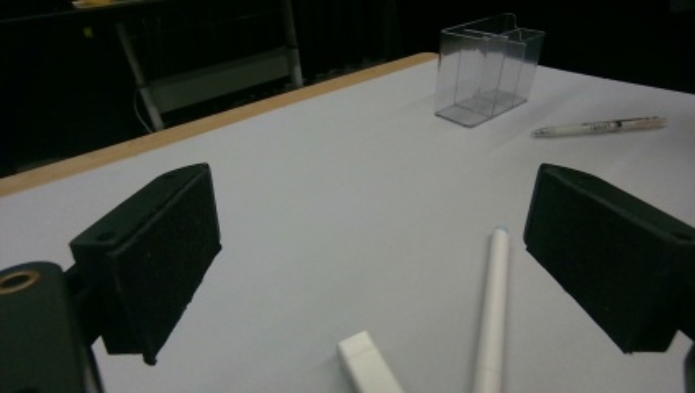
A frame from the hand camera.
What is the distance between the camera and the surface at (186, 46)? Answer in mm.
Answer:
1930 millimeters
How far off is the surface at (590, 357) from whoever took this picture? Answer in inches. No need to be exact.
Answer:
8 inches
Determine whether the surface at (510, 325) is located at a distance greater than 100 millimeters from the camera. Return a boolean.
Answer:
true
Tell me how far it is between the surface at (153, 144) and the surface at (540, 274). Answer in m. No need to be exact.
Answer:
0.48 meters
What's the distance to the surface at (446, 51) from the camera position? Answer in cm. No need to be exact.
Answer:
41 centimeters
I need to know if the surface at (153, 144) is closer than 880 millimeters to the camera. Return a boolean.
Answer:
true
